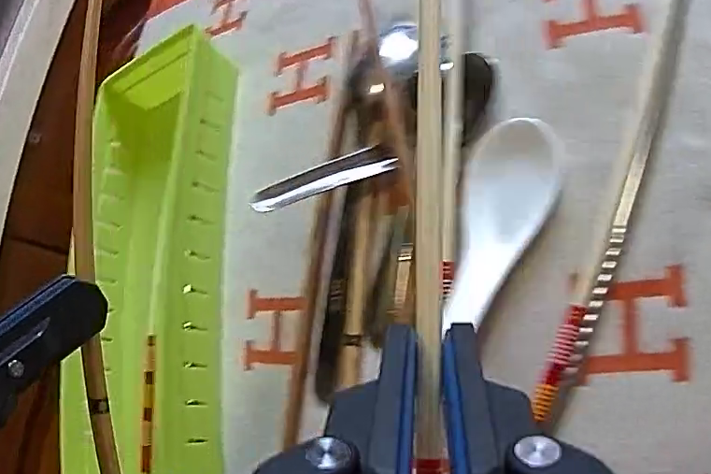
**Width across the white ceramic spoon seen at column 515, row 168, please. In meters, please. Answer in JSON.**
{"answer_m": 0.033}

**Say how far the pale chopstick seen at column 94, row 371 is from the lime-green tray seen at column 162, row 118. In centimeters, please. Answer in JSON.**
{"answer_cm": 26.9}

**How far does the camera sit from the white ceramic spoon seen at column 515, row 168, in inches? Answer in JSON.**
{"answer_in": 9.5}

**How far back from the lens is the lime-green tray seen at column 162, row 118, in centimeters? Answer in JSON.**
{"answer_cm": 39.1}

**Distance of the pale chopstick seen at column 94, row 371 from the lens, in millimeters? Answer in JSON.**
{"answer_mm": 163}

